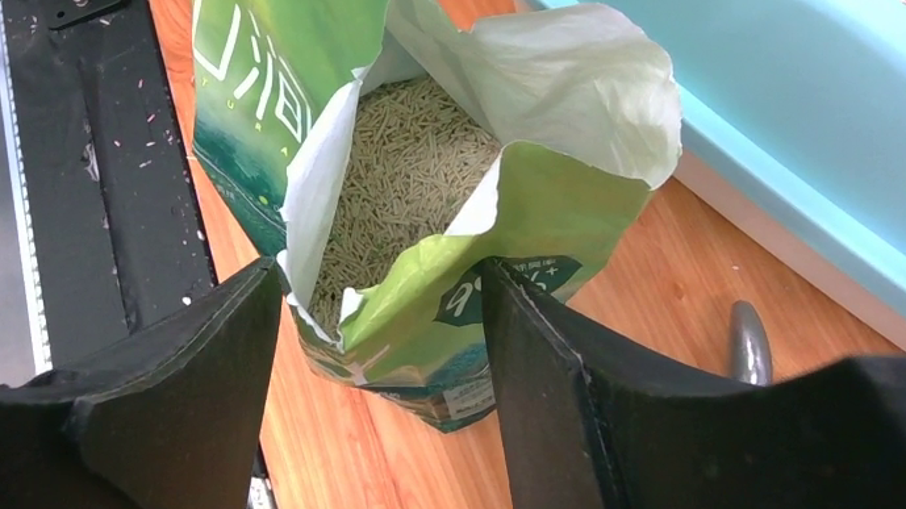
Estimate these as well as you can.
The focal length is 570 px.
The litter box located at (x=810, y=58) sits 191mm from the gripper's fingertips.
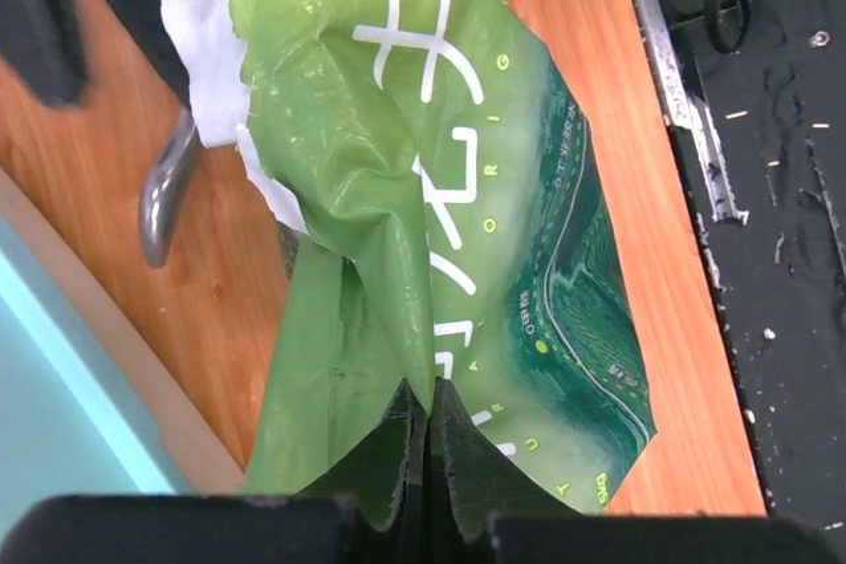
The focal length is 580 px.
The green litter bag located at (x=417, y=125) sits 66mm from the gripper's fingertips.
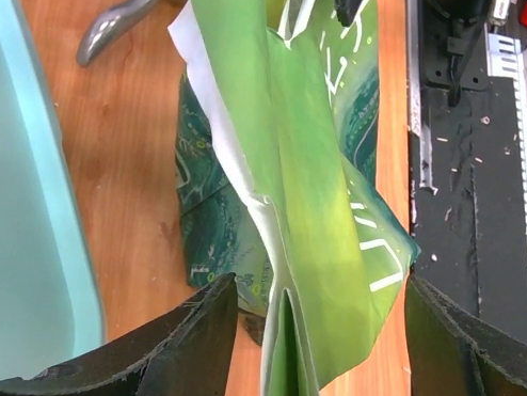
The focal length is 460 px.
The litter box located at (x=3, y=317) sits 136mm from the gripper's fingertips.
